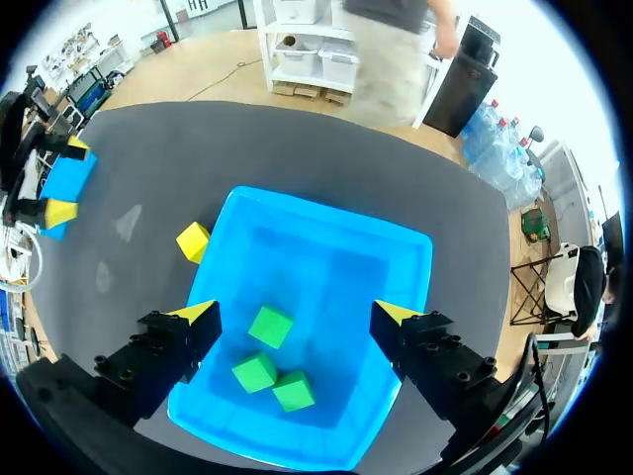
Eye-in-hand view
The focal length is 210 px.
Query: How much distance separates the camera from the spot at pixel (367, 234)?
[1] 255 mm [2] 153 mm
Result: 2
Query: Which sits further from the lens, the spot at pixel (178, 370) or the spot at pixel (268, 94)?
[1] the spot at pixel (178, 370) [2] the spot at pixel (268, 94)
Result: 2
Query: Determine whether the spot at pixel (451, 131) is located at a distance greater than 2100 mm from the camera.
[1] No [2] Yes
Result: 1
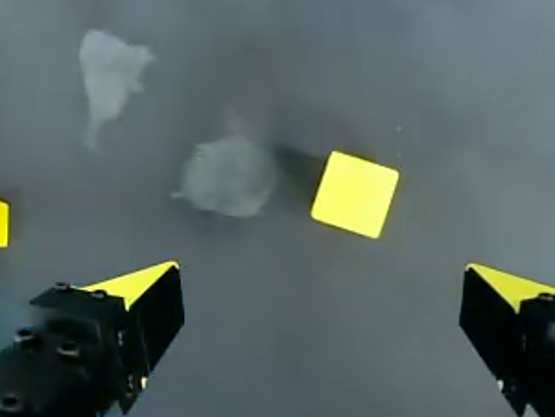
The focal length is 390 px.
Query: How much distance separates the camera from the spot at pixel (10, 96)?
[1] 225 mm [2] 340 mm
Result: 1
Query: Which sits further from the lens, the spot at pixel (471, 168) or the spot at pixel (133, 329)?
[1] the spot at pixel (133, 329) [2] the spot at pixel (471, 168)
Result: 2
Query: Determine whether the spot at pixel (135, 357) is located at a distance greater than 200 mm from the camera.
[1] No [2] Yes
Result: 1
